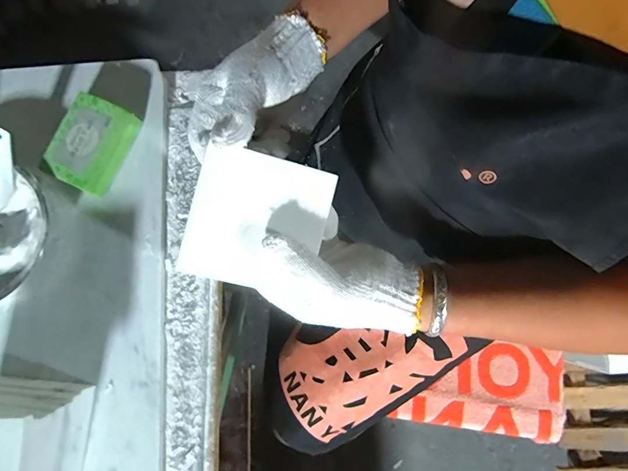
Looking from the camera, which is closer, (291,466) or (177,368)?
(177,368)

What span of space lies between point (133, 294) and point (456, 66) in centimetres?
35.2

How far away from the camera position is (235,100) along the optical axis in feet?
0.859

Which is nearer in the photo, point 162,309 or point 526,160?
point 526,160

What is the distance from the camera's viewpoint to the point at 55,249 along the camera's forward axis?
38.2 cm

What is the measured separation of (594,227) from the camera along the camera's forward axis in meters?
0.194

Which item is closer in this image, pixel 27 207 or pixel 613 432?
pixel 27 207

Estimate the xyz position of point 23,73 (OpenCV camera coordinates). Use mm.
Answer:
(-328, -184, 419)

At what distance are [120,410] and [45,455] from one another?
2.49 inches

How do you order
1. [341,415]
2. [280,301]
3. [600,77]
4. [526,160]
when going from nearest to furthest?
[600,77], [526,160], [280,301], [341,415]

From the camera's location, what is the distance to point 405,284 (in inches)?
10.89

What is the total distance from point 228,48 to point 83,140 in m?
1.214

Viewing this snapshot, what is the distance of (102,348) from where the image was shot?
0.366 m

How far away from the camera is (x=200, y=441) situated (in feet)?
1.170

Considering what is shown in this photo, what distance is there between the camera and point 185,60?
1.328 metres

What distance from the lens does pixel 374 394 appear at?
0.415m

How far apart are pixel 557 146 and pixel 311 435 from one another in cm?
43.1

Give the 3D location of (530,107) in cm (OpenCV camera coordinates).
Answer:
(11.1, -6.6, 17.7)

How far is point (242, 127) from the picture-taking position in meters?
0.260

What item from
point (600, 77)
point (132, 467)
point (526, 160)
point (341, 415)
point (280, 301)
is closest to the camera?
point (600, 77)

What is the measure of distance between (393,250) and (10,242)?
37.5cm

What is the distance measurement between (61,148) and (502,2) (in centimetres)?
40.1

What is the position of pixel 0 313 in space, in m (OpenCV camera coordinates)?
(-0.319, 0.080, 0.378)
